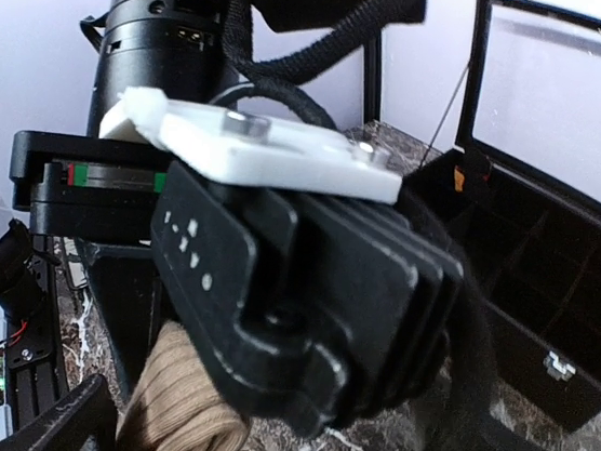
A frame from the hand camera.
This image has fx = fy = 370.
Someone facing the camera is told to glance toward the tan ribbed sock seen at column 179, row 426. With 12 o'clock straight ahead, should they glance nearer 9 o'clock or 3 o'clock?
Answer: 3 o'clock
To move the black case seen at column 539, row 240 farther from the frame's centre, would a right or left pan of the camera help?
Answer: left
